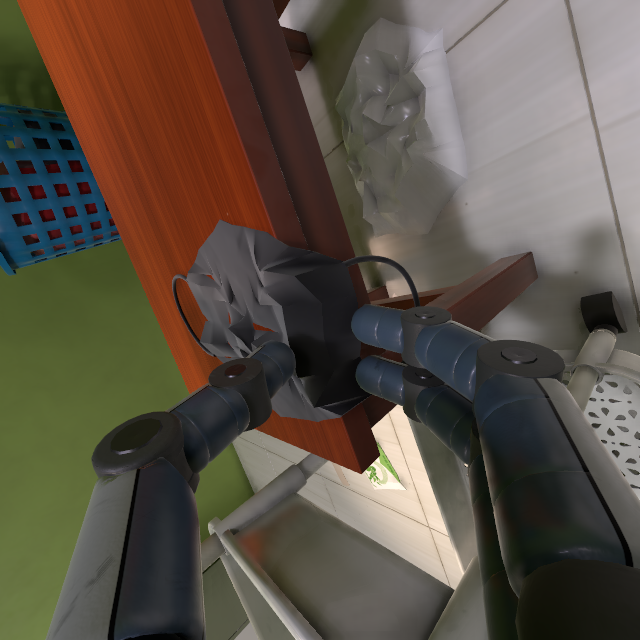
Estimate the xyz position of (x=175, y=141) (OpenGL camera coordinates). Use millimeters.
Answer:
(-79, 97, -168)

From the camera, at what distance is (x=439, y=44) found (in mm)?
357

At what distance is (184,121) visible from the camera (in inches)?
6.05

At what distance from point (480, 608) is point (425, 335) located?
11.5cm

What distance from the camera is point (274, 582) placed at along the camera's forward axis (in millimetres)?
169

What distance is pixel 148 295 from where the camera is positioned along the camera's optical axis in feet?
1.140

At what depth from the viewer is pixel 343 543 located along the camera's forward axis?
0.598 ft

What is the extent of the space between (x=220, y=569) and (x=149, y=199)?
1878 millimetres

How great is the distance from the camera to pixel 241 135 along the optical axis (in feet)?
0.417

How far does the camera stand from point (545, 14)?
0.291 metres

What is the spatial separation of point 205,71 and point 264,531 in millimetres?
261

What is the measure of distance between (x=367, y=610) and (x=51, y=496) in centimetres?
165.3

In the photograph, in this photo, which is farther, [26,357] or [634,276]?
[26,357]

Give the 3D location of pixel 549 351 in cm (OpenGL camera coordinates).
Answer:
(5.4, -0.7, -7.3)

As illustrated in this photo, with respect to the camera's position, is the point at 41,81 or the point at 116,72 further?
the point at 41,81

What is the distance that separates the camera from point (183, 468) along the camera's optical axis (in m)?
0.080

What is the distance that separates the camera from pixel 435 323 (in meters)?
0.096

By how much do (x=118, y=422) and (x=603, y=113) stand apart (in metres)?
1.743

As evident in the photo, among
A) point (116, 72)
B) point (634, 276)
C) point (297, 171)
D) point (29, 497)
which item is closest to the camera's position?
point (297, 171)

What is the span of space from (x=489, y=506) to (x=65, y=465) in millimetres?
1716

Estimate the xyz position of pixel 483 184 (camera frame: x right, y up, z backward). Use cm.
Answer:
(20.0, 16.6, -37.7)

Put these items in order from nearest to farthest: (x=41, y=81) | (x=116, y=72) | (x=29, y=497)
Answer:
1. (x=116, y=72)
2. (x=41, y=81)
3. (x=29, y=497)

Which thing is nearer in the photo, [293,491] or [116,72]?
[116,72]
